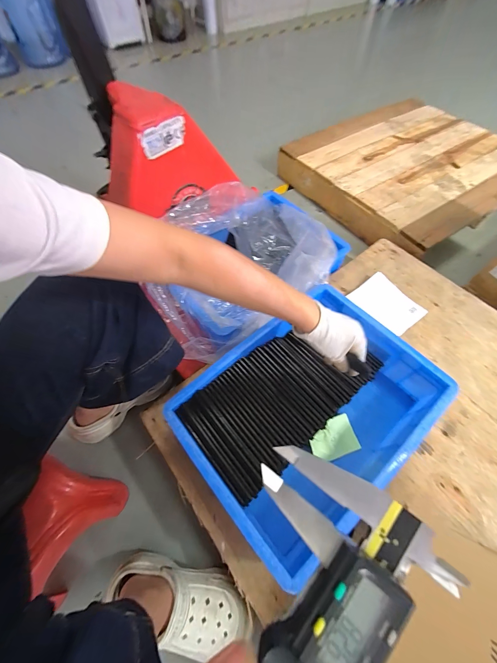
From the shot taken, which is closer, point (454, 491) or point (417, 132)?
point (454, 491)

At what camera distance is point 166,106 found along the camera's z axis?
0.599 meters

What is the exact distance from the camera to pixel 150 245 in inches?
10.27

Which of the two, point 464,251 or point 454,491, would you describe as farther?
point 464,251

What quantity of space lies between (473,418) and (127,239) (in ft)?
2.305

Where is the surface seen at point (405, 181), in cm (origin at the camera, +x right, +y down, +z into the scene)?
(62.7, -59.9, 106.6)

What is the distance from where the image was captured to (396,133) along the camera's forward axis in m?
1.306

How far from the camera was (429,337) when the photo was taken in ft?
2.129

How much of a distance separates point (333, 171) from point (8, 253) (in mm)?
1173

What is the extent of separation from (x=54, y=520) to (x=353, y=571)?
0.556 m

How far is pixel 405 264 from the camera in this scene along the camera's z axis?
77.7 cm

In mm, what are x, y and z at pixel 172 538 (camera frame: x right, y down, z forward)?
(-160, 433, 560)

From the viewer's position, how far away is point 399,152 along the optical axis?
118.1 cm

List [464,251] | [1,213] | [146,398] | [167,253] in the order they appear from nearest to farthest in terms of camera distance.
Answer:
[1,213] → [167,253] → [146,398] → [464,251]

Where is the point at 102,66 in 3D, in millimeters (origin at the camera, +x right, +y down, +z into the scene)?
(-372, -677, 682)

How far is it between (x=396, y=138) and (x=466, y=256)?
694 mm

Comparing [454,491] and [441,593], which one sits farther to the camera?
[454,491]

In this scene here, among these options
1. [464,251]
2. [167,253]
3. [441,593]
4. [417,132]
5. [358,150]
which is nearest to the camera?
[167,253]

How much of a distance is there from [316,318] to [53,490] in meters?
0.530

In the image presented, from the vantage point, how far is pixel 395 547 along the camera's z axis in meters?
0.107

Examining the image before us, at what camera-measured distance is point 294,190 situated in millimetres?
1232

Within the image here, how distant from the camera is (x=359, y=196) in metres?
0.987

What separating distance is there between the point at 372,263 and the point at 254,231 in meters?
0.364
